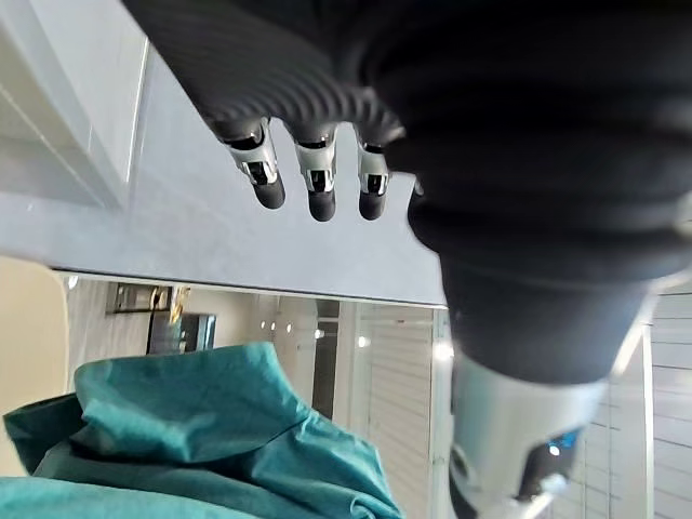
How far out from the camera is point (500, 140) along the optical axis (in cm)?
4.6

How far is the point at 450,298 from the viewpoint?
6.5 centimetres

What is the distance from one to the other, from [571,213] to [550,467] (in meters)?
0.052

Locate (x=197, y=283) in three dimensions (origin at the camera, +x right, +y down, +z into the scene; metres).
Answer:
(-0.295, 0.023, 0.608)

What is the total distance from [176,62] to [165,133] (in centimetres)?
65.3

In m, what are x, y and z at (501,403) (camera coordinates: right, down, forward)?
(0.028, 0.026, 0.064)

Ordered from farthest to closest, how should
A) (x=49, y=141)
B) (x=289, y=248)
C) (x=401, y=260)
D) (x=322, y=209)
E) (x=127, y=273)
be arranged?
1. (x=401, y=260)
2. (x=289, y=248)
3. (x=127, y=273)
4. (x=49, y=141)
5. (x=322, y=209)

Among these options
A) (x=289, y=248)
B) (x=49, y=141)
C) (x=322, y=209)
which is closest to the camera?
(x=322, y=209)

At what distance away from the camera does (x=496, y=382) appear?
63 mm

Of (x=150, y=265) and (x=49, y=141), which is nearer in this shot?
(x=49, y=141)

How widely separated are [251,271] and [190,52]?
619 millimetres

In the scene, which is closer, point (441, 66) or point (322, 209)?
point (441, 66)

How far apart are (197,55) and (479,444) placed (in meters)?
0.099

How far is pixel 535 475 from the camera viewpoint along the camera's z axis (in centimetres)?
6.6

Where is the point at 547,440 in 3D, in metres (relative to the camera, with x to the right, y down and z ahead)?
(0.037, 0.032, 0.063)

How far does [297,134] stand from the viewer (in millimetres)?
126

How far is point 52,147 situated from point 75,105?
68 mm

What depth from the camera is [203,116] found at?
0.330 feet

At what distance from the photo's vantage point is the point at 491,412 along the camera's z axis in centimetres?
6.6

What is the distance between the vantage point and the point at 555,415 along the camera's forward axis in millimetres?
61

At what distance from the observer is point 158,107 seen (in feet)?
1.971

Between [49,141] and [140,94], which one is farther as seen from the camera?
[140,94]

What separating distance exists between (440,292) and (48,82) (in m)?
0.830
